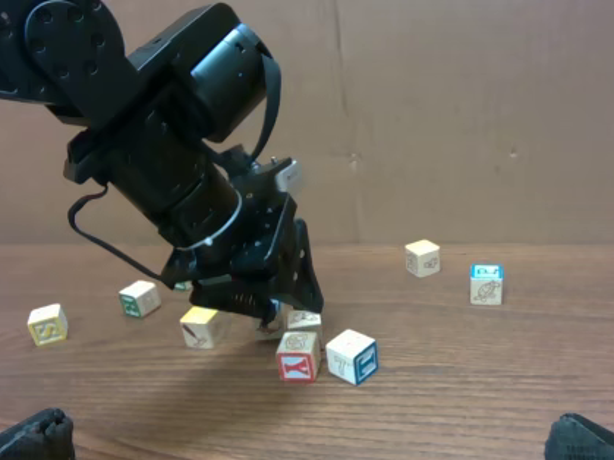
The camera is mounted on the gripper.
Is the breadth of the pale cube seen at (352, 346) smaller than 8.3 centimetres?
yes

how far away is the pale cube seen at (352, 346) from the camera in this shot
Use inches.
15.4 inches

